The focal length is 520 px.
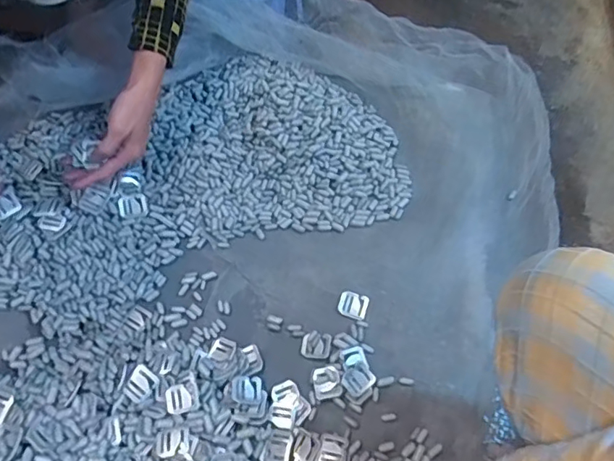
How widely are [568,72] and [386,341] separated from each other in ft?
2.577

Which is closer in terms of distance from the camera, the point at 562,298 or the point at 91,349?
the point at 562,298

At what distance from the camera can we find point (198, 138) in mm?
740

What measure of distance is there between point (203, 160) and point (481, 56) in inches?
18.11

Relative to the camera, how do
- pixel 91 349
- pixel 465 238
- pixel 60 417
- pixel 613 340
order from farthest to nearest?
pixel 465 238, pixel 91 349, pixel 60 417, pixel 613 340

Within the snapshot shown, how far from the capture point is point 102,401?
56.9cm

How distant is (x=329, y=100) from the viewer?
2.538ft

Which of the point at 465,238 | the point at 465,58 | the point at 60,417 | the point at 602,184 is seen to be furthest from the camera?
the point at 602,184

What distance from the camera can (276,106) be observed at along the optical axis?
0.751 meters

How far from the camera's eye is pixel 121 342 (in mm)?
622

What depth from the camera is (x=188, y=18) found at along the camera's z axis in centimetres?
80.3

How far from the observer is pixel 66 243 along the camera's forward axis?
0.659m

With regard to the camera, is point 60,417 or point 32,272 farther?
point 32,272

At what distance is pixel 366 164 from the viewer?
0.736 metres

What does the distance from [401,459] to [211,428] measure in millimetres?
209

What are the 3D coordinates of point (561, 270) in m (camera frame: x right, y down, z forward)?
(0.174, 0.027, 0.350)

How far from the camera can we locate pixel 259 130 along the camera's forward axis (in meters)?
0.741

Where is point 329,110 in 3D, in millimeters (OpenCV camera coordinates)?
(32, -174, 752)

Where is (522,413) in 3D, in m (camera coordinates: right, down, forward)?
(0.156, 0.132, 0.370)

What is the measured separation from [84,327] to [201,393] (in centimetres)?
17.6

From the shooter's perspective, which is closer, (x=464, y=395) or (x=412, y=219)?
(x=464, y=395)

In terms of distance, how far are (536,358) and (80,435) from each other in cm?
45.8

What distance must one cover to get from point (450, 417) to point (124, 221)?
47.2 centimetres
